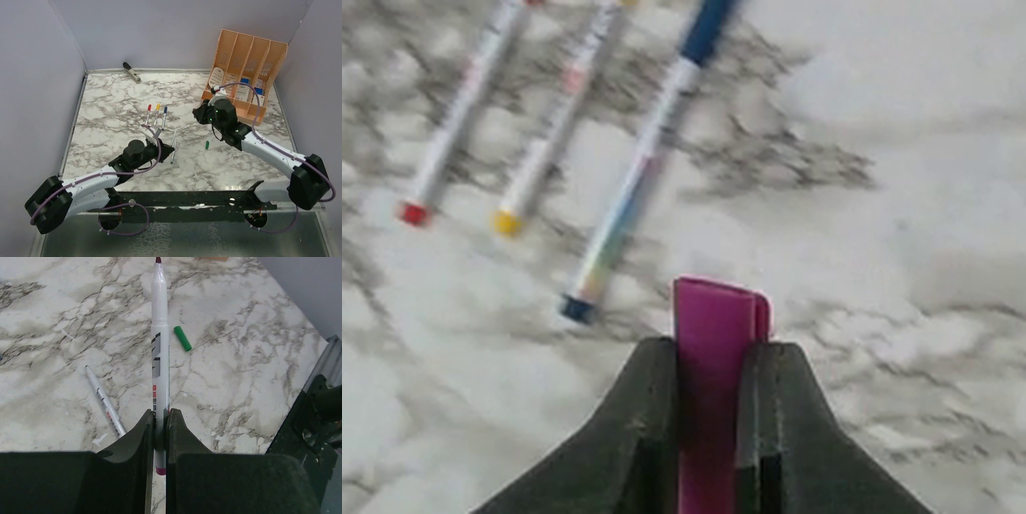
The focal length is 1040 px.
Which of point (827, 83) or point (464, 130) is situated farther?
point (464, 130)

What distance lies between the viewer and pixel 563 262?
1.273 feet

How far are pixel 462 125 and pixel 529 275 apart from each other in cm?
7.0

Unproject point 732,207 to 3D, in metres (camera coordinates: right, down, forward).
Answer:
(0.017, -0.018, 0.364)

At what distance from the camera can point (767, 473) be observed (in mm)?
95

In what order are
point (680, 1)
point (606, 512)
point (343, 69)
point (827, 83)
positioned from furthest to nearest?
1. point (343, 69)
2. point (680, 1)
3. point (827, 83)
4. point (606, 512)

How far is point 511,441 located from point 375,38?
19.5cm

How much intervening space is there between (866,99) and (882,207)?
40 millimetres

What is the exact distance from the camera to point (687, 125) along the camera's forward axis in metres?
0.380

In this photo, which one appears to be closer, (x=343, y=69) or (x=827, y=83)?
(x=827, y=83)

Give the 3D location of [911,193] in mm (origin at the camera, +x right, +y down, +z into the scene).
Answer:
(75, -21, 336)

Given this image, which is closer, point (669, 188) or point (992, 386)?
point (992, 386)

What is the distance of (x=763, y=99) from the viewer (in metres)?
0.369

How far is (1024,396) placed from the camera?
305mm

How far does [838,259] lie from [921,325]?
1.44 inches

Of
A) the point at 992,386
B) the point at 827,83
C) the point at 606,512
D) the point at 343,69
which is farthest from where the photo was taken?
the point at 343,69

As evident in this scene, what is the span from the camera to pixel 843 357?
0.332 meters

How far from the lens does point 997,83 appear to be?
333 millimetres

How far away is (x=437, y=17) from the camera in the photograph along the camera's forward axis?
17.64 inches

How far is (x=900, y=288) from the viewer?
1.082ft

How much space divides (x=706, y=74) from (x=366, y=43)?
16.9cm

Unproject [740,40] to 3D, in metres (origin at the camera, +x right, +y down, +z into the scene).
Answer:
(0.021, -0.079, 0.379)

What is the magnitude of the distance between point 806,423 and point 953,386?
221 millimetres
